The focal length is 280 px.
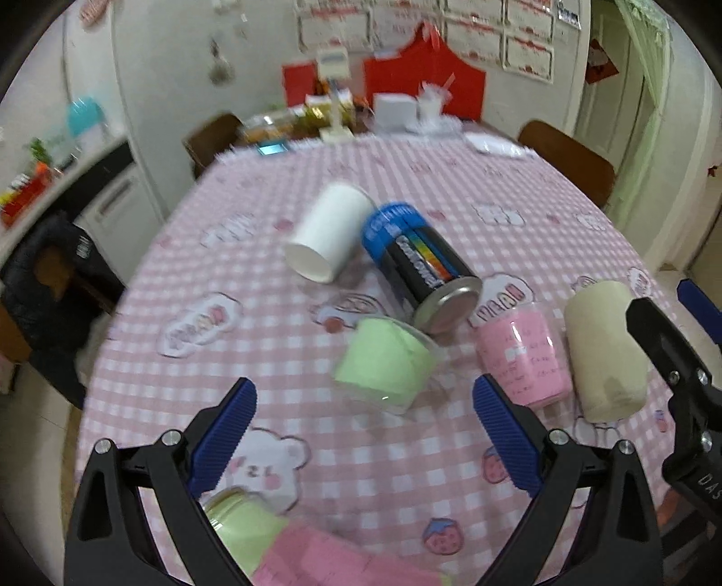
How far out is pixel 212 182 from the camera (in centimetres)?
44.3

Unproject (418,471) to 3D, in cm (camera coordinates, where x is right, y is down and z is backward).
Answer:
(3.7, 11.4, -15.9)

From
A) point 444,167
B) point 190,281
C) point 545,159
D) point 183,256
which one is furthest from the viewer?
point 545,159

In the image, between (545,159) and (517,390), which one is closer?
(517,390)

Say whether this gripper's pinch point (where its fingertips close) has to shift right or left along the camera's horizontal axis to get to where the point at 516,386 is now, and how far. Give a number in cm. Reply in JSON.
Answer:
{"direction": "right", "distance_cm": 9.8}

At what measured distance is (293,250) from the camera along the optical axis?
244 millimetres

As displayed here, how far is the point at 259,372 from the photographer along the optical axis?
8.16 inches

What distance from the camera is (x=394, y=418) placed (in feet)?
0.606

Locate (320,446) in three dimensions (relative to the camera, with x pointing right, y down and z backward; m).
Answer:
(-0.030, 0.100, -0.171)

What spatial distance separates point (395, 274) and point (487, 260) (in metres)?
0.139

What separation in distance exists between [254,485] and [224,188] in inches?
18.02

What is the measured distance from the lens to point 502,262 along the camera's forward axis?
11.34 inches

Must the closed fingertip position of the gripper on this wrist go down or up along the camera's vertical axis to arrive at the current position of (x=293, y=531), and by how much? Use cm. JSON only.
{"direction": "down", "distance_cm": 8.1}

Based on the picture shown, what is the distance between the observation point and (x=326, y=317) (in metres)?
0.242

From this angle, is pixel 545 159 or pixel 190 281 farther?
pixel 545 159

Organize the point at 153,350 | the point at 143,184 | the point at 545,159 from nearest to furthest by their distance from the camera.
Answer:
1. the point at 153,350
2. the point at 545,159
3. the point at 143,184

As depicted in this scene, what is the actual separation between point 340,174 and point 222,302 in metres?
0.293

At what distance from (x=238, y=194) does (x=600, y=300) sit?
0.492 m

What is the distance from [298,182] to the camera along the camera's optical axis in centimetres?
41.5

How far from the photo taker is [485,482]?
14.9cm

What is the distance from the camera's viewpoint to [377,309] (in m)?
0.248

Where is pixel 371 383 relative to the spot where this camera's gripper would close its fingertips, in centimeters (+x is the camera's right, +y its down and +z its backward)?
(0.5, 1.2, -2.3)

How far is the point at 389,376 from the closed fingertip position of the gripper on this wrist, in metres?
0.029

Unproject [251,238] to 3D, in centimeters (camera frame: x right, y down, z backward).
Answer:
(-13.9, -7.8, -31.8)

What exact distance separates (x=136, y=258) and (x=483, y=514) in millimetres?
1417

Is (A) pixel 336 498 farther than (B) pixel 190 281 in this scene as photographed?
No

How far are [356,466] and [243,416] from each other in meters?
0.102
